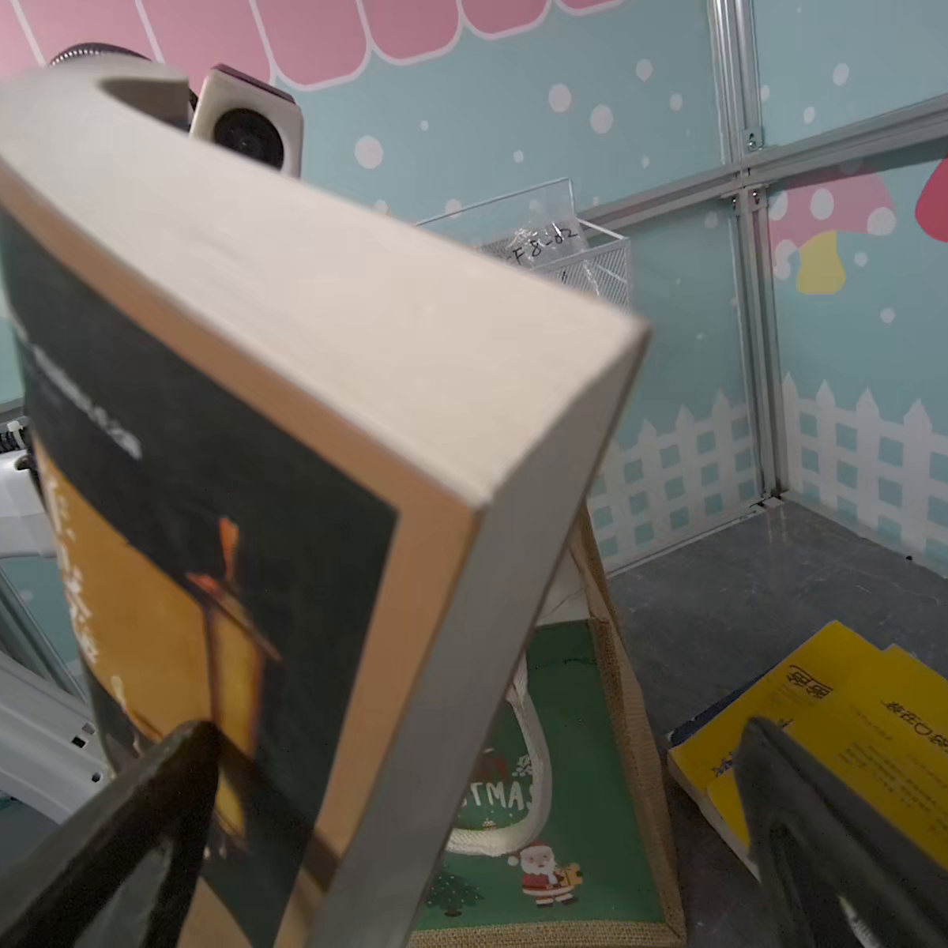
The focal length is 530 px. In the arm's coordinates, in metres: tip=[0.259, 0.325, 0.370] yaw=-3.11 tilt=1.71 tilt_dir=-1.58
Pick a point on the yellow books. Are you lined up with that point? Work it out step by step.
Yellow books: at (925, 761)
Going straight down, the gripper lands at: (483, 761)
Offset right in the image ≈ 0.244 m
Offset up in the image ≈ 0.215 m
Image right, in the arm's axes = (cos(yaw), sin(yaw)) = (cos(-3.11), sin(-3.11)) = (-1.000, -0.032)
Image up, in the arm's axes = (-sin(yaw), cos(yaw)) = (0.032, -1.000)
Move = offset right × image right + offset up × image up = 0.244 × (-1.000, -0.032) + 0.215 × (0.032, -1.000) = (-0.237, -0.223) m
Goal = tip + move = (0.259, 0.325) + (-0.237, -0.223) = (0.022, 0.102) m
Length of the move = √((-0.237)² + (-0.223)²) = 0.325 m
Lined up (within 0.02 m)? 0.325 ≥ 0.02, so no
